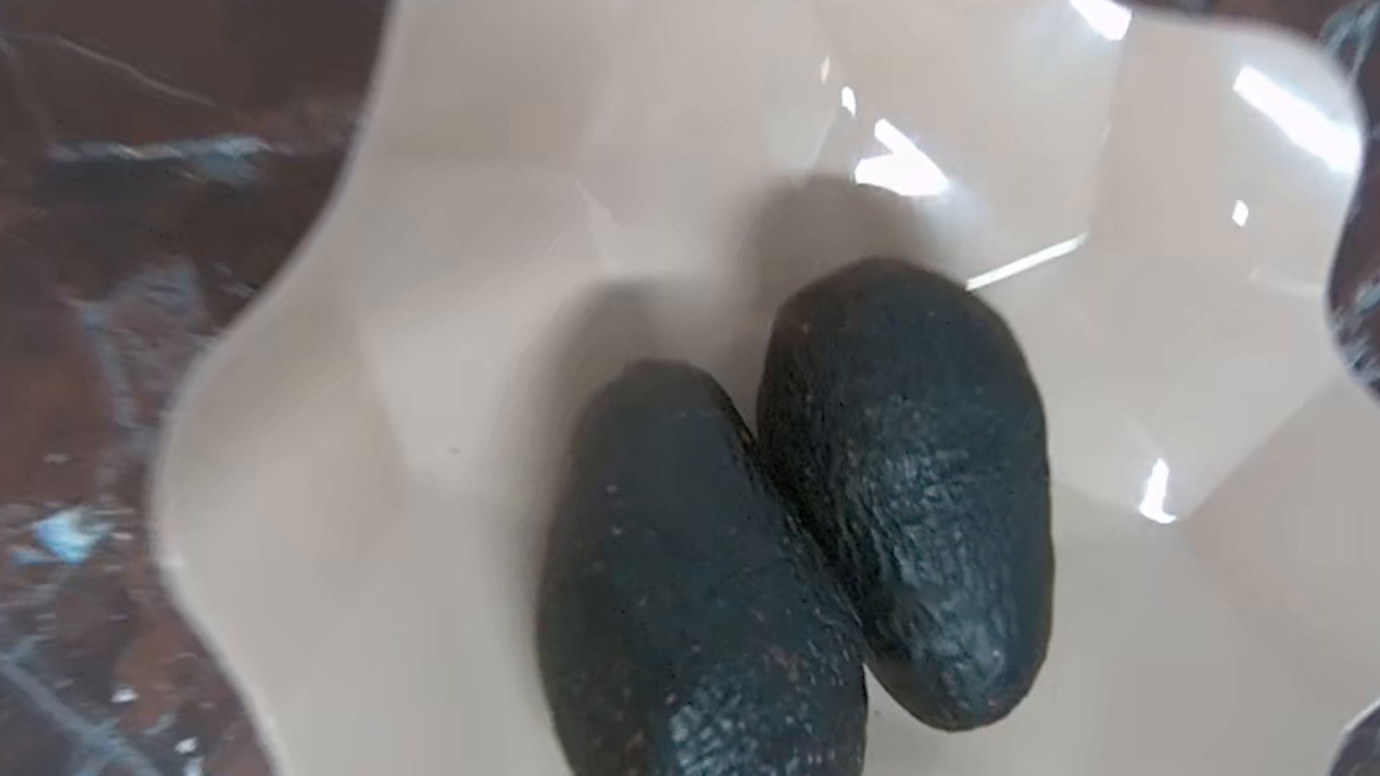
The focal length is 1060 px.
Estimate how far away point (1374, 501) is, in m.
0.226
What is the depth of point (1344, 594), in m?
0.228
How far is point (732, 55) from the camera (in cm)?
22.3
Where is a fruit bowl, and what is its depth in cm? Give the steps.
Pixel: (686, 107)
Opposite edges: (249, 702), (1355, 381)
Span in pixels = sqrt((1355 - 249)^2 + (702 - 381)^2) = 1152 px
True span: about 23.2 cm
Distance = focal length * true span / span in pixels = 1060 * 23.2 / 1152 = 21.3 cm
